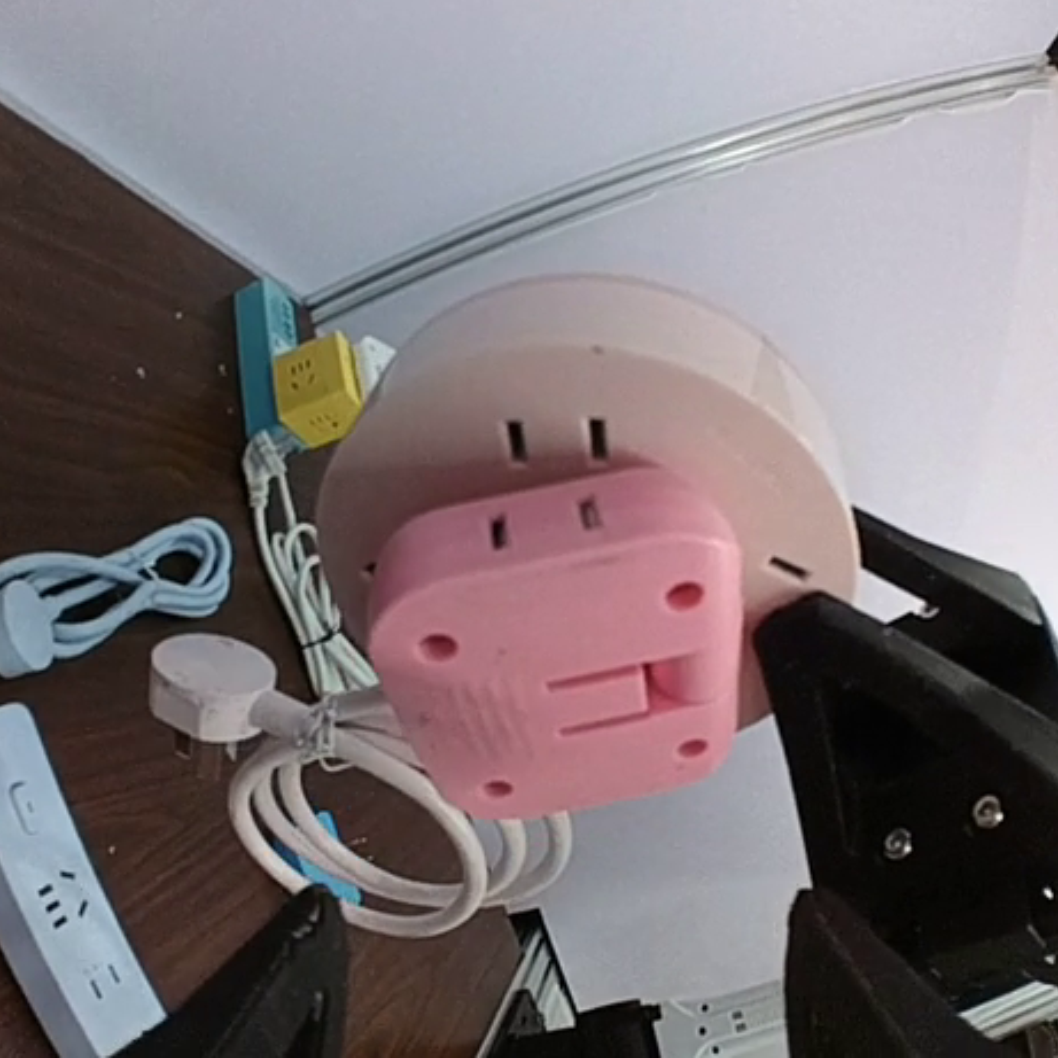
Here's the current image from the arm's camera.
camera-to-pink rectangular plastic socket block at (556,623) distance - 4.3 in
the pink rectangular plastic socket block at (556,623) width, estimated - 2.2 in
